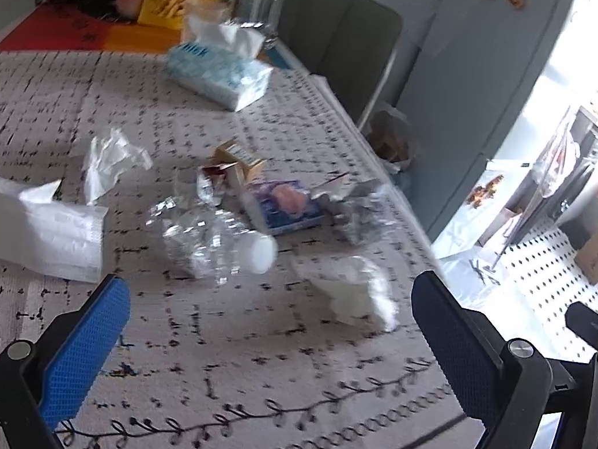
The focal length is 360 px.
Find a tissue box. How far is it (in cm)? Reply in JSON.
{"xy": [232, 79], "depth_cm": 49.2}
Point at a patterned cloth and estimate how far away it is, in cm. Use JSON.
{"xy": [241, 421], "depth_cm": 20.0}
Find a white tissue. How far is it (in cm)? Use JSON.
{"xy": [14, 222], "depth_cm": 22.4}
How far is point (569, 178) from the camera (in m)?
1.400
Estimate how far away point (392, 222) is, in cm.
34.5
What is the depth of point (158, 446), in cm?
17.0
